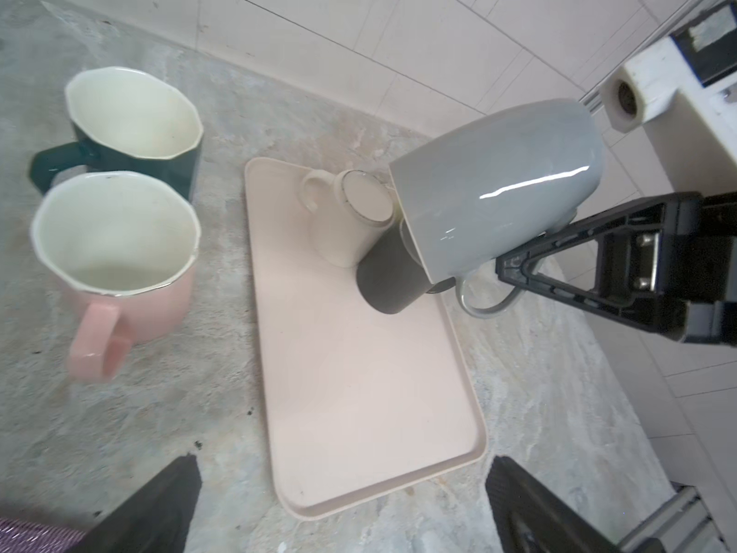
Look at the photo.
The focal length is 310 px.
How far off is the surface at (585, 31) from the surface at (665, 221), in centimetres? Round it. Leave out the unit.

67

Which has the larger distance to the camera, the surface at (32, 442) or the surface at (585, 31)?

surface at (585, 31)

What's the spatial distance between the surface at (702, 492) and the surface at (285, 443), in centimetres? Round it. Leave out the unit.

78

